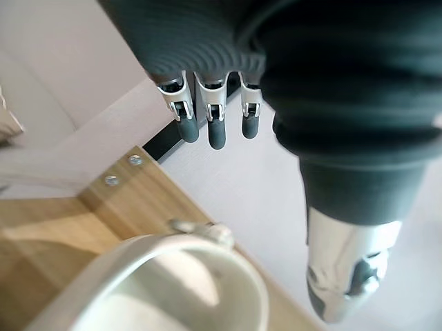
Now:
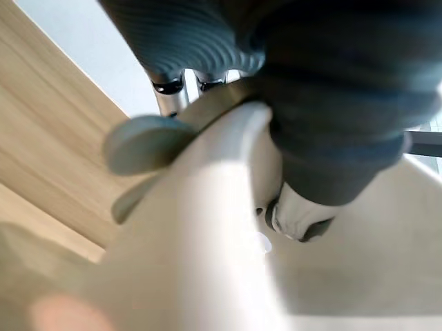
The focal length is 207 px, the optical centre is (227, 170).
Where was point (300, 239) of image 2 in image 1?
on the gripper
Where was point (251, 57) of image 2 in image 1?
on the gripper
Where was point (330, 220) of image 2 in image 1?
on the gripper
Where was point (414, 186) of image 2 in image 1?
out of view
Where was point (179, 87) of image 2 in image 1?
on the gripper
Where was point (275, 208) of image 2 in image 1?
on the gripper
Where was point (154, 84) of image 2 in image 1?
on the gripper
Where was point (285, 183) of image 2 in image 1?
on the gripper
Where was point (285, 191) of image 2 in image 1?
on the gripper
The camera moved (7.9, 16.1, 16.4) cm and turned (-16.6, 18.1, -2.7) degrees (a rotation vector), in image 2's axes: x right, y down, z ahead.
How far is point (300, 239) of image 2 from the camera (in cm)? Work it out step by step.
In image 1: it moves with the camera, so can't triangulate
Depth by eye ≈ 8.1 cm
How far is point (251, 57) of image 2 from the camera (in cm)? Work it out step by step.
In image 1: it moves with the camera, so can't triangulate
Depth by eye ≈ 6.8 cm
